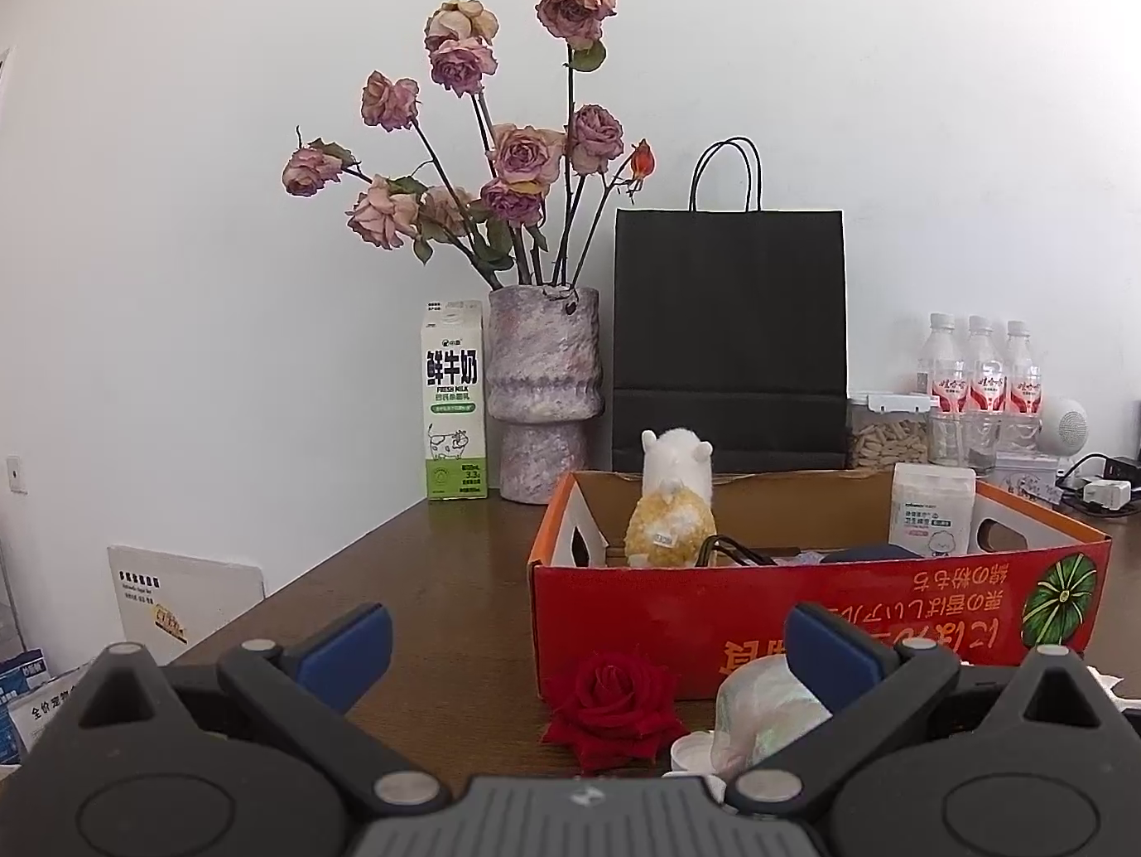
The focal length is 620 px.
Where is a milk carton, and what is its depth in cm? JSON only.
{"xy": [454, 327], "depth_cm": 68.6}
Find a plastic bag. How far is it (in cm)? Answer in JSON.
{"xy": [767, 709], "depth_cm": 18.9}
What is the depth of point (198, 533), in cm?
88.8
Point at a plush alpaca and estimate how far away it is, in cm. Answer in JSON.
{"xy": [670, 526], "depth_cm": 35.2}
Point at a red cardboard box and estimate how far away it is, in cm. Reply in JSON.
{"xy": [1029, 582], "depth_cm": 25.8}
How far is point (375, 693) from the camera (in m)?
0.285
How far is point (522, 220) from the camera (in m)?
0.585
